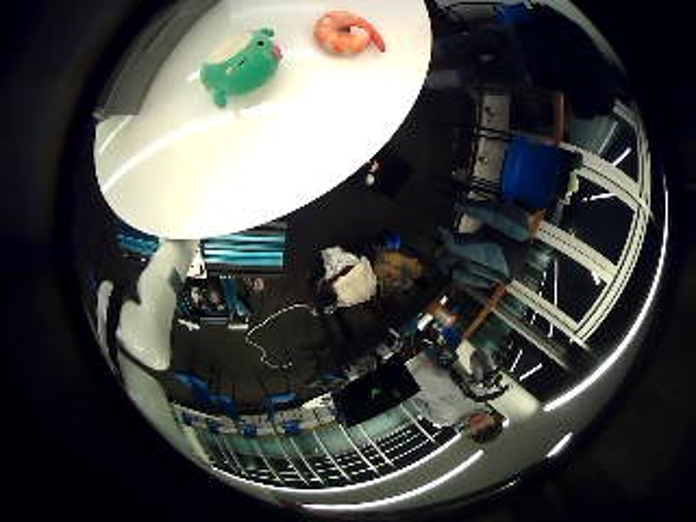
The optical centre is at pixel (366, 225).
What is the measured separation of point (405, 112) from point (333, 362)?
106.5cm

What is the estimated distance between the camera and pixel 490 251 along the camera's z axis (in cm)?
92.5

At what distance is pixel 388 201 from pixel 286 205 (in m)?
1.100

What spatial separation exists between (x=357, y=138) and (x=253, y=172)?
0.764 ft

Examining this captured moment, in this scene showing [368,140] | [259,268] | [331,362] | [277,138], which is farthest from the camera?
[331,362]

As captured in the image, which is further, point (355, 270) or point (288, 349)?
point (288, 349)

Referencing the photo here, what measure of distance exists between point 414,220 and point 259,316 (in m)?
1.768

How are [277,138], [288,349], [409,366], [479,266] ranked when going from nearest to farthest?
[277,138]
[409,366]
[479,266]
[288,349]

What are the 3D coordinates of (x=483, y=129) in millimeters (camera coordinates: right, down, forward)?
(862, -690, 947)

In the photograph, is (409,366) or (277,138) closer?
(277,138)

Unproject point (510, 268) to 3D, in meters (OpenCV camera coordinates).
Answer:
(0.983, 0.334, 0.872)

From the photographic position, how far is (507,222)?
2.880ft

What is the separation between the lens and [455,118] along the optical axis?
1.425m

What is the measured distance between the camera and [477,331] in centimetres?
247.1

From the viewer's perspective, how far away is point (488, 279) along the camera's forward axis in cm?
105.2

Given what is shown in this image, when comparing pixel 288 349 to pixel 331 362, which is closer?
pixel 331 362

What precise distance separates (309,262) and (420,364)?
1.109 m

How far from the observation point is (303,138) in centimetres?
28.5

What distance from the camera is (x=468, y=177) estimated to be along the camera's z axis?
1.695 meters

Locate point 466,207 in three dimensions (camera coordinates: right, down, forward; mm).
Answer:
(728, -99, 1099)

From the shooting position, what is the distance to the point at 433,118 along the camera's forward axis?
129.1 centimetres

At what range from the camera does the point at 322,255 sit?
117.6 centimetres

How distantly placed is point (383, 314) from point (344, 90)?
5.097 ft
